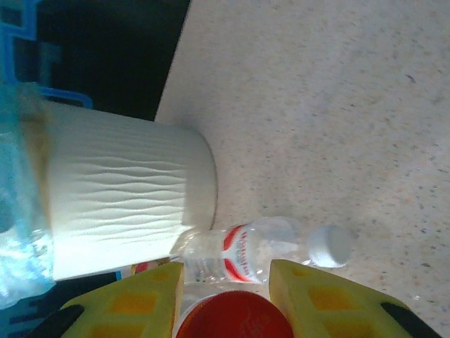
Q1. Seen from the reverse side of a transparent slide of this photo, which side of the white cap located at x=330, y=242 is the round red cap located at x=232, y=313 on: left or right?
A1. right

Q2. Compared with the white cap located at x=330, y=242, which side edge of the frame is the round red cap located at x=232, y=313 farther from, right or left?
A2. right

